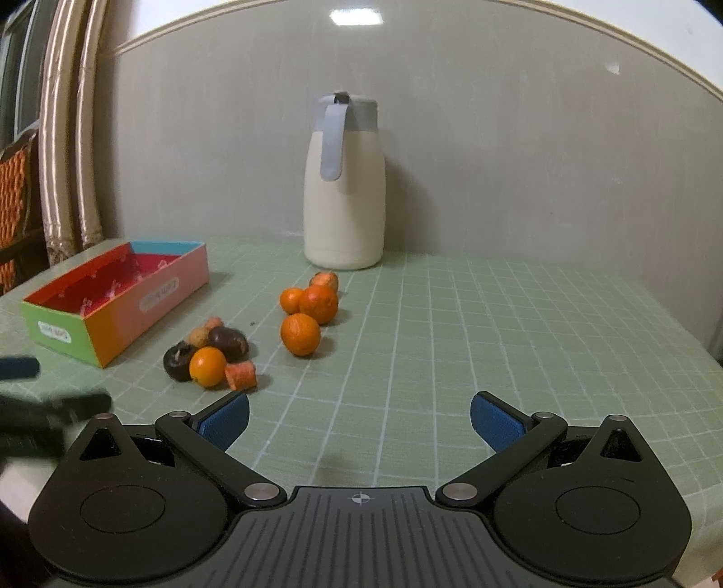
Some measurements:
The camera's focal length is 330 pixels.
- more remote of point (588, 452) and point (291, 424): Point (291, 424).
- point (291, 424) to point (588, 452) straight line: 0.204 meters.
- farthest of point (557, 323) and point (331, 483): Point (557, 323).
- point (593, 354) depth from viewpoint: 0.313 meters.
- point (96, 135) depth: 0.632 meters.
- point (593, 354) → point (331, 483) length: 0.313 meters.
